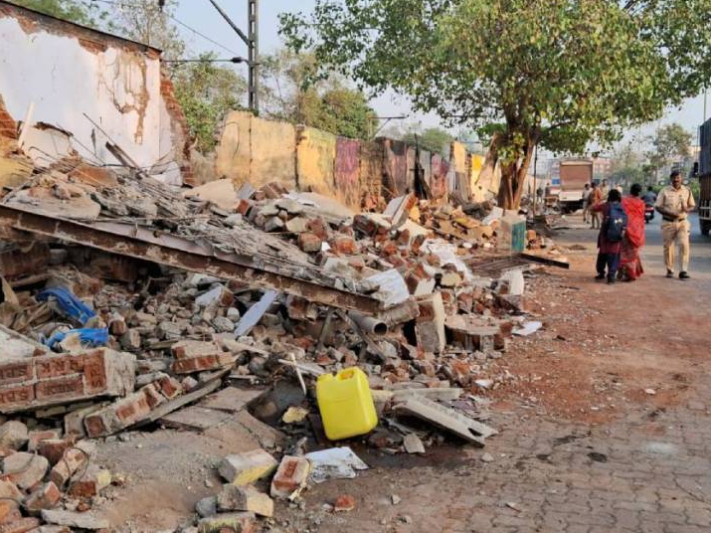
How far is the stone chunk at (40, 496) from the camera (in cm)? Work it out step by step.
Edge pixels: (23, 505), (61, 492)
Real size: about 19.1 cm
Apparent size = sqrt((61 - 23)^2 + (505 - 492)^2) = 40 px
Focal length: about 760 px
Depth = focal length * real size / apparent size = 760 * 19.1 / 40 = 362.9 cm
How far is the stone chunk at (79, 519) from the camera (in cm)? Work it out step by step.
Edge pixels: (40, 516), (108, 523)
Real size: about 32.0 cm
Apparent size = sqrt((108 - 40)^2 + (523 - 516)^2) = 68 px
Depth = focal length * real size / apparent size = 760 * 32.0 / 68 = 357.6 cm
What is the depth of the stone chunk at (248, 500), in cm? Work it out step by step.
Edge pixels: (217, 496), (274, 504)
Real size: about 28.1 cm
Apparent size = sqrt((274 - 217)^2 + (504 - 496)^2) = 58 px
Depth = focal length * real size / apparent size = 760 * 28.1 / 58 = 368.2 cm
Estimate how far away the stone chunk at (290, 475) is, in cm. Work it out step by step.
Edge pixels: (290, 455), (290, 500)
Real size: about 23.9 cm
Apparent size = 500 - 455 = 45 px
Depth = focal length * real size / apparent size = 760 * 23.9 / 45 = 403.6 cm
